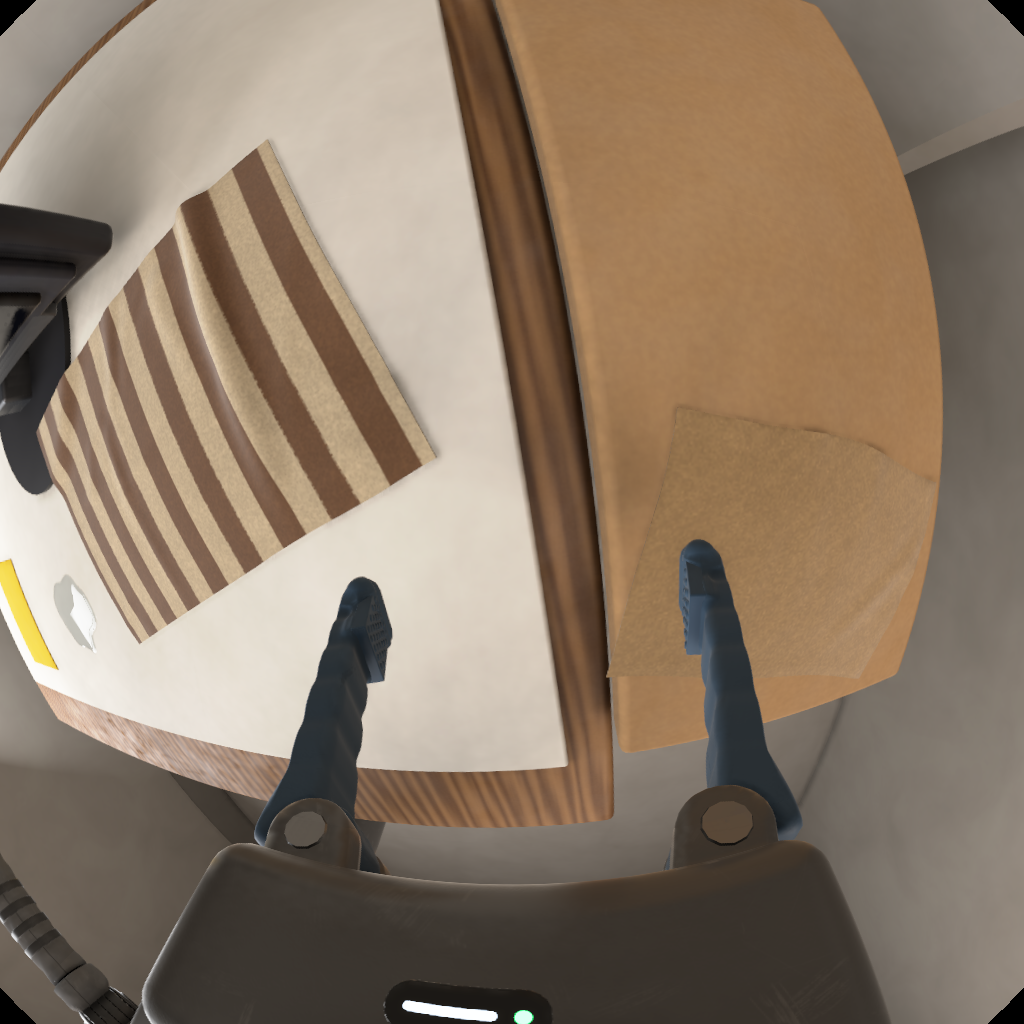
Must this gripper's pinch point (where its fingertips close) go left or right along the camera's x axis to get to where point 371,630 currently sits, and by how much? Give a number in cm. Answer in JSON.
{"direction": "left", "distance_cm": 5.9}

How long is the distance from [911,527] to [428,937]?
33.1 cm

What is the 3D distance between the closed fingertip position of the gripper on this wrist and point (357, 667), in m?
0.076

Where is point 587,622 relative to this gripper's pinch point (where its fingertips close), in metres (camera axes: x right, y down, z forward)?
(0.044, 0.041, 0.105)

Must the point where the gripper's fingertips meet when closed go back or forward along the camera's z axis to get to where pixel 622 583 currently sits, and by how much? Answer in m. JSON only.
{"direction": "forward", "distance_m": 0.047}

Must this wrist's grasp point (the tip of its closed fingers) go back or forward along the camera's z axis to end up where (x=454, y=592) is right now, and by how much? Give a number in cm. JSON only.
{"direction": "forward", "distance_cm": 9.6}

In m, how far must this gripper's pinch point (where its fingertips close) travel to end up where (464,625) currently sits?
0.118

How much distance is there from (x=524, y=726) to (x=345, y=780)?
0.798 ft

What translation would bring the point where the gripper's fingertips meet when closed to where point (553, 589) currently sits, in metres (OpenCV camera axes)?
(0.020, 0.017, 0.100)

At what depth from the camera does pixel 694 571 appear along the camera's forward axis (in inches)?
5.59

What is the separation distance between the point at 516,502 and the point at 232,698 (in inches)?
13.66

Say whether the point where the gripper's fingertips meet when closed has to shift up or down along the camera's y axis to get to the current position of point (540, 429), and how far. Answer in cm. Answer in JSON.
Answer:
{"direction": "up", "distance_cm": 8.3}

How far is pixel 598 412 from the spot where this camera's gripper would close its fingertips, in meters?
0.093

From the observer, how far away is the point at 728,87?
0.424 ft

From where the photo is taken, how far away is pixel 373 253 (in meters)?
0.209

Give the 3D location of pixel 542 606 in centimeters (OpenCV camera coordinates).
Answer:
(2.0, 6.1, 26.9)

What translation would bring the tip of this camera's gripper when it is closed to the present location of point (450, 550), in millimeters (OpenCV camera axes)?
(-46, -10, 87)

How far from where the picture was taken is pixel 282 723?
32.7 cm

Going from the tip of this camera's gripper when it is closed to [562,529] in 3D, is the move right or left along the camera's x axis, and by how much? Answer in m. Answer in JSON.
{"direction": "right", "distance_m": 0.024}

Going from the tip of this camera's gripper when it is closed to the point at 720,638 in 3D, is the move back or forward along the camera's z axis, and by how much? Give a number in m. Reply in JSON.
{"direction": "back", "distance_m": 0.068}
